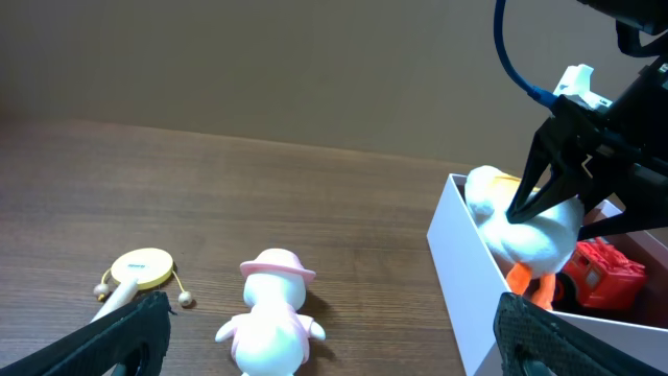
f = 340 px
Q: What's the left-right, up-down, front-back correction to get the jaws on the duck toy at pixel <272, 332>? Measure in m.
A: left: 0.042 m, down: 0.118 m and forward: 0.094 m
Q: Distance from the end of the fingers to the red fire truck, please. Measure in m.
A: approximately 0.334 m
